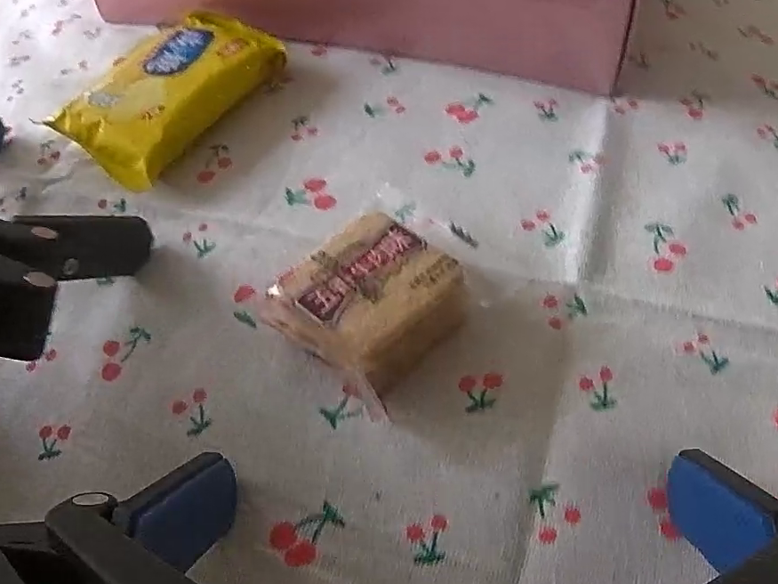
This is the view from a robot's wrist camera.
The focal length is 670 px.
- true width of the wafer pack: 4 centimeters.
